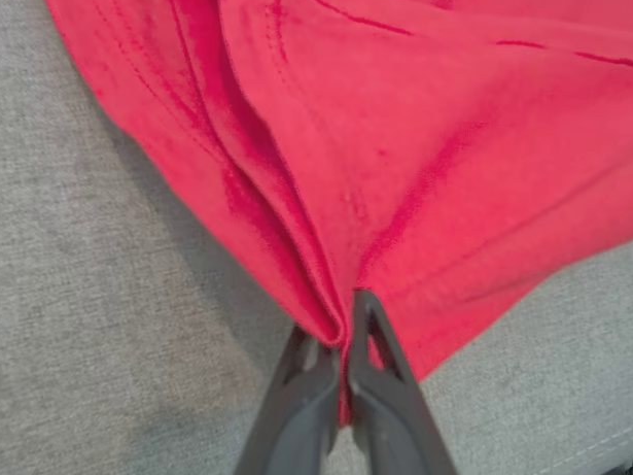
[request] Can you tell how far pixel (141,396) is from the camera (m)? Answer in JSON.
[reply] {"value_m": 0.138}
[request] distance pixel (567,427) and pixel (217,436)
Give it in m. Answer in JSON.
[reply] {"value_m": 0.130}
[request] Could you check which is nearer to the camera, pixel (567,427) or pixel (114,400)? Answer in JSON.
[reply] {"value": "pixel (114,400)"}
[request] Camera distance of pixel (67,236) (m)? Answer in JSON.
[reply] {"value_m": 0.141}
